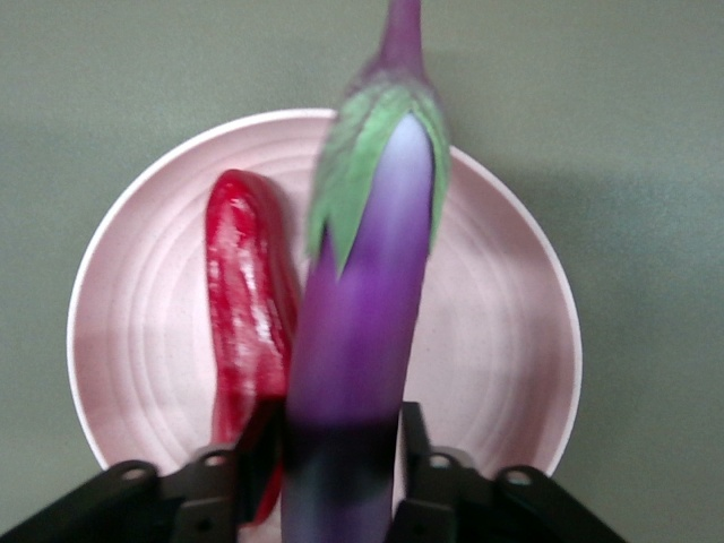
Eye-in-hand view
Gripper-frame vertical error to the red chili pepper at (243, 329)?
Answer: up: 1.7 inches
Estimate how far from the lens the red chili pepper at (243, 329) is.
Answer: 6.1 inches
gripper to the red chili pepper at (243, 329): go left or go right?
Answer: left
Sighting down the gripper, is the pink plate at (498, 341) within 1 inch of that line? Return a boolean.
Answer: false
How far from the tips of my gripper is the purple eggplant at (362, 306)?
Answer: 2.8 inches
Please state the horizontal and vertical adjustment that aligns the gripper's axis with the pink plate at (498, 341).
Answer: right: 2.5 inches / up: 1.4 inches
